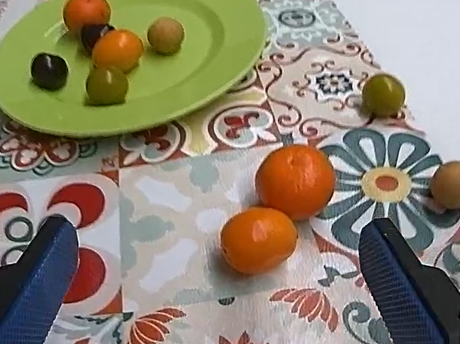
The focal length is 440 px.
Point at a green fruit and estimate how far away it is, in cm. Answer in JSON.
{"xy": [107, 85], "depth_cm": 27.4}
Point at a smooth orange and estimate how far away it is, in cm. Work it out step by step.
Position in the image: (256, 238)
Edge pixels: (226, 260), (288, 218)
Size in the image = sqrt((288 - 226)^2 + (260 - 218)^2) = 75 px
Physical size: about 3.4 cm
Depth = focal length * physical size / size in the image = 440 * 3.4 / 75 = 19.9 cm
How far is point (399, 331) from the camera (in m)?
0.084
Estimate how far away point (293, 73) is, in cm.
30.9
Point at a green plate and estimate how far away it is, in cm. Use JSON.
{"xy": [225, 27], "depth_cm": 33.6}
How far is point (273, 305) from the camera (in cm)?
18.5
